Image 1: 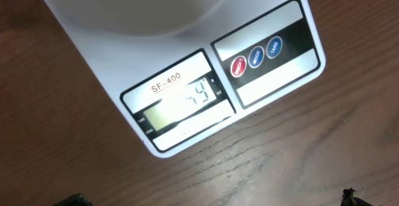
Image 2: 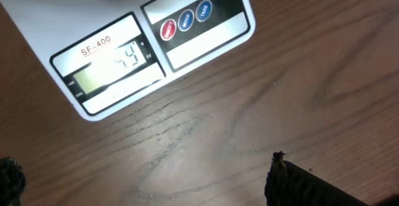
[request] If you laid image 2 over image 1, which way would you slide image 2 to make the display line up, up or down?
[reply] Down
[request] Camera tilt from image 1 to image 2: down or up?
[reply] Down
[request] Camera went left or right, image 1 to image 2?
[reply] Right
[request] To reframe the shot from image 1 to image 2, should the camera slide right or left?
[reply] Right
